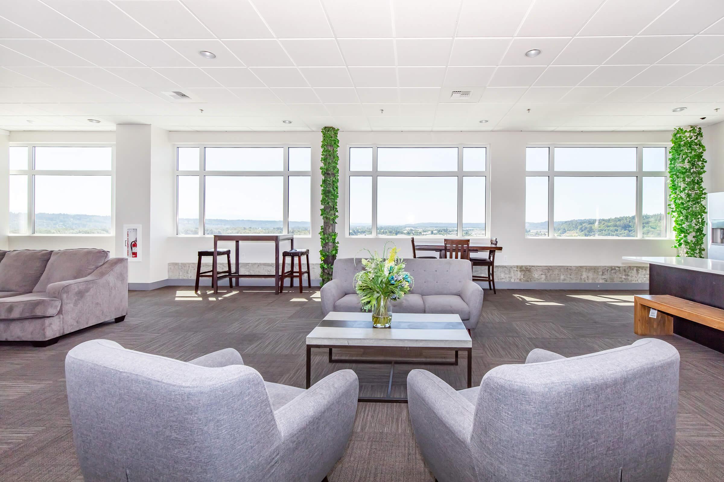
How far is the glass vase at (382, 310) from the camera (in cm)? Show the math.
Edges: (382, 296), (382, 328)
Actual span ≈ 23.2 cm
Apparent span = 328 - 296 = 32 px
Focal length ≈ 380 px
Distance from the camera = focal length × actual span / apparent span = 380 × 23.2 / 32 = 275.5 cm
